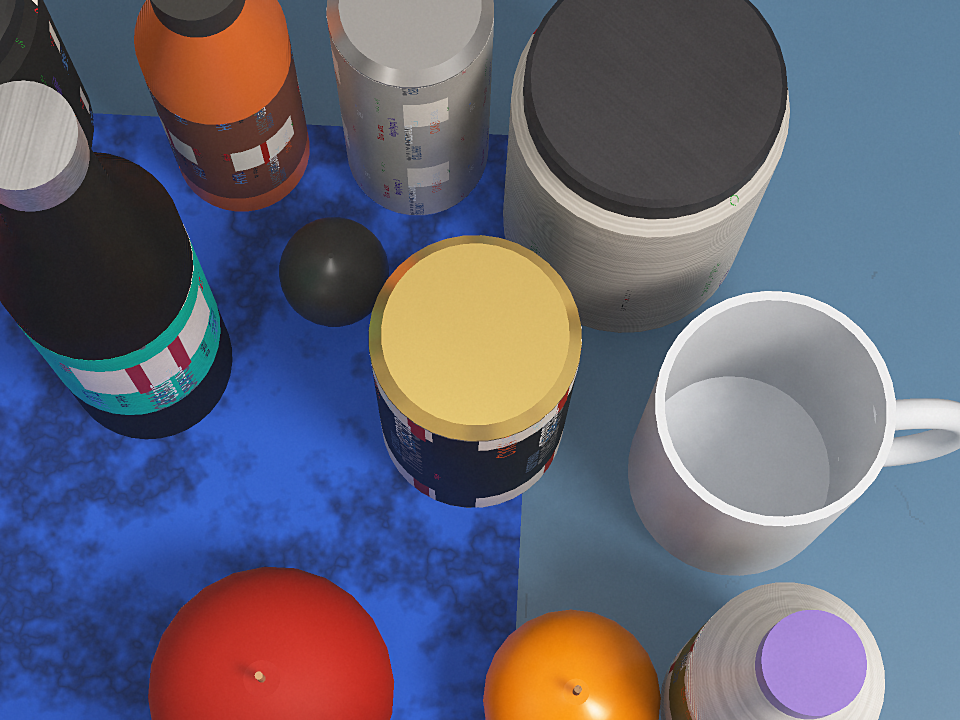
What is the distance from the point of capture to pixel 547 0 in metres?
0.78

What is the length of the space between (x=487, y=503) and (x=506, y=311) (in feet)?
0.39

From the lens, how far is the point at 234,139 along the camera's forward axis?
2.251 feet

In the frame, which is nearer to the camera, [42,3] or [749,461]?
[42,3]

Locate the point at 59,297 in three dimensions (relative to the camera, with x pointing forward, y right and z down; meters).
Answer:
(0.584, -0.122, -0.018)

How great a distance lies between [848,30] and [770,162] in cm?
16.7

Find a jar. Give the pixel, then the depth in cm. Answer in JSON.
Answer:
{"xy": [643, 150], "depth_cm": 61.8}

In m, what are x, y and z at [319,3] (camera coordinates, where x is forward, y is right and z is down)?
(0.782, -0.062, -0.138)

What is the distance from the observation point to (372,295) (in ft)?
2.37

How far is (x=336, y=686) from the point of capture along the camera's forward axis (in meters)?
0.65

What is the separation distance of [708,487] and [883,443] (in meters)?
0.11

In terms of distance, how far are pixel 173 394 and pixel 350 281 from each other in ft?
0.25

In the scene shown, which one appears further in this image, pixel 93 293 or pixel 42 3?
pixel 42 3

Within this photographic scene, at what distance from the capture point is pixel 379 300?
626 millimetres

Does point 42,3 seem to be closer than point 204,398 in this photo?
Yes

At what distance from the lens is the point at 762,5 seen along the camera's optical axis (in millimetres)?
784

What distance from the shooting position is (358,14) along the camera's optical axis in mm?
634

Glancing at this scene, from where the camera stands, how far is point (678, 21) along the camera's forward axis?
62.9cm
